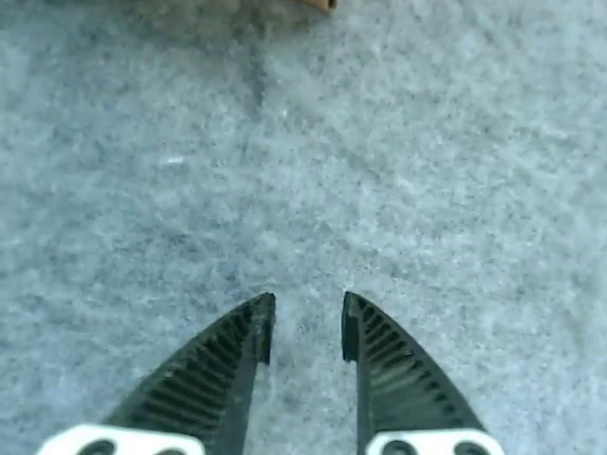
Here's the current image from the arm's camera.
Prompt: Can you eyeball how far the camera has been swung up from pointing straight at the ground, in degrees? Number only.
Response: 7

